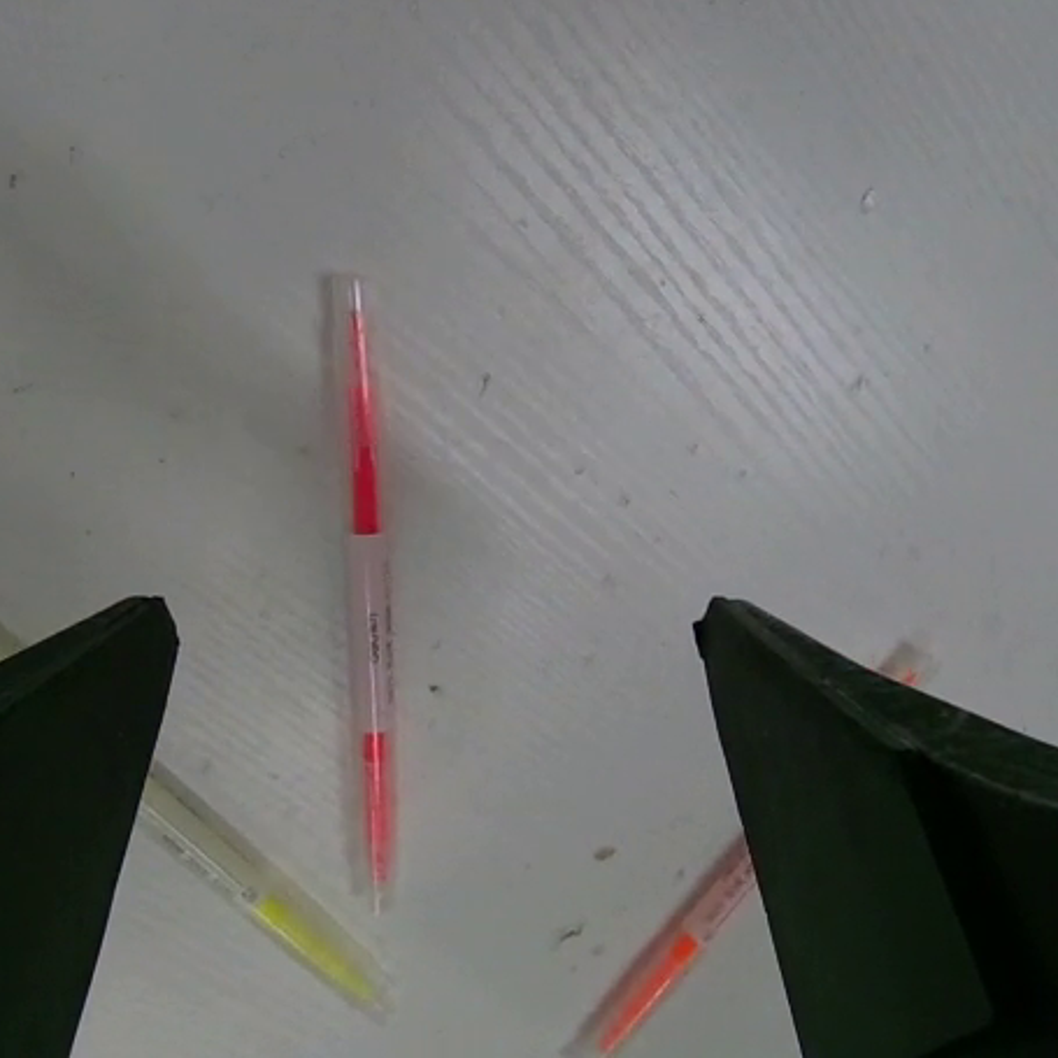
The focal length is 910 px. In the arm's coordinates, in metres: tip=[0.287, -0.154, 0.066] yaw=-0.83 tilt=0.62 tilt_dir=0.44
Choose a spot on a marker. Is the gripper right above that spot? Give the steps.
Marker: pixel (368, 610)
Spot straight below the gripper: (395, 517)
Gap right in the image ≈ -0.006 m
Gap up in the image ≈ -0.022 m
Image right, in the arm's axes = (cos(yaw), sin(yaw)) = (cos(-0.83), sin(-0.83)) = (0.675, -0.738)
Image up, in the arm's axes = (-sin(yaw), cos(yaw)) = (0.738, 0.675)
Move = gap right × image right + gap up × image up = -0.006 × (0.675, -0.738) + (-0.022) × (0.738, 0.675) = (-0.020, -0.010) m
Target = tip + move = (0.287, -0.154) + (-0.020, -0.010) = (0.267, -0.164) m
Distance to move = √((-0.020)² + (-0.010)²) = 0.022 m
Lined up (within 0.02 m)? 0.022 ≥ 0.02, so no
